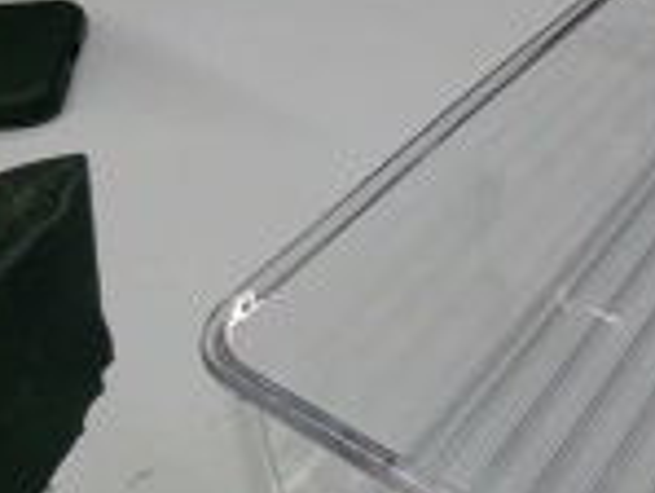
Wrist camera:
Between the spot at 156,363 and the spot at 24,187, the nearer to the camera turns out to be the spot at 24,187.
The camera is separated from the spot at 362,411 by 179 millimeters.
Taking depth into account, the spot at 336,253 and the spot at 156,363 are 94 millimeters apart.
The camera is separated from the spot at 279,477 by 138 millimeters.
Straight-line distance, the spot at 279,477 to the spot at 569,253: 132 millimeters.
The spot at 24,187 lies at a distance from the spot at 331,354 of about 84 millimeters.
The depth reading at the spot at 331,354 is 162 millimeters.
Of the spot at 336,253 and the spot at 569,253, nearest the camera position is the spot at 336,253.
